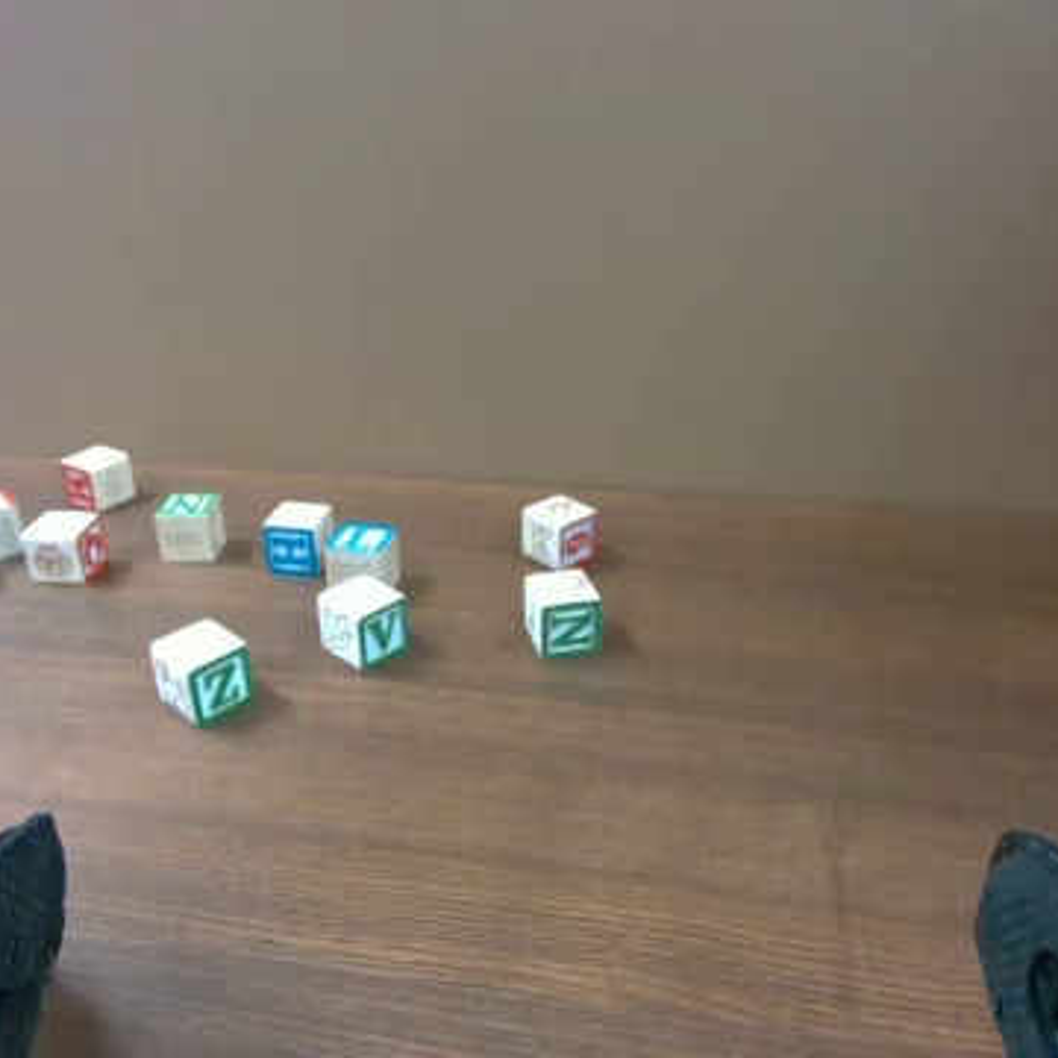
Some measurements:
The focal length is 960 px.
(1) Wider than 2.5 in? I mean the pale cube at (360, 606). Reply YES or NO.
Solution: NO
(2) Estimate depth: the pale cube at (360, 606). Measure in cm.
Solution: Somewhere near 44.2 cm.
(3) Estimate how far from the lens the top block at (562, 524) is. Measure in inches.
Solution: It's 20.6 in away.
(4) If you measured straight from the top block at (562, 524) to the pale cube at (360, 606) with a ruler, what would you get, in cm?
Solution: 13.3 cm or so.
